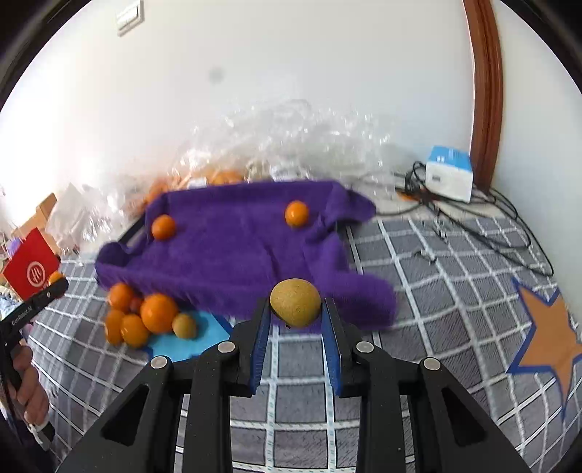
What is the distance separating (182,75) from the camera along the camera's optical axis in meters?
0.334

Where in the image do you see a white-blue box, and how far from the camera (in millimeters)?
[449,174], 292 millimeters

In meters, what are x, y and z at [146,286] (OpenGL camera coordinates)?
(-0.166, -0.043, -0.209)

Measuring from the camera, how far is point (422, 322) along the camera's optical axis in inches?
6.54

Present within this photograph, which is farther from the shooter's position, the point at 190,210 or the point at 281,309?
the point at 190,210

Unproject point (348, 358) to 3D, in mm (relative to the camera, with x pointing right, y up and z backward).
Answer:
(19, -39, -72)

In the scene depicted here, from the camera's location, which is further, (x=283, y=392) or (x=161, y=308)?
(x=161, y=308)

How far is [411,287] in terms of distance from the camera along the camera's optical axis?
0.195 metres

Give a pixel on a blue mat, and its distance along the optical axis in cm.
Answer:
[181, 344], 18.2 cm

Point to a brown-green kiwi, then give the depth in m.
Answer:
(295, 302), 0.110 m

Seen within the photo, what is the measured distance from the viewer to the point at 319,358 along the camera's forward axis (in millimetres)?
162

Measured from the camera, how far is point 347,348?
3.03 inches

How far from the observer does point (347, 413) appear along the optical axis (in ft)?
0.408

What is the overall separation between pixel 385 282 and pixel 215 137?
1.326 ft

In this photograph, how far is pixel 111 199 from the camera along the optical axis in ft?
1.162

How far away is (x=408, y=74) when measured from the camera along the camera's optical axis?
31.2cm

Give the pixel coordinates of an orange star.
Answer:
[549, 334]

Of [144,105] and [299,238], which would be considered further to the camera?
[144,105]

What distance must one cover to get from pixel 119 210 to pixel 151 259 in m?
0.189

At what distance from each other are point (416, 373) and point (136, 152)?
67.1cm
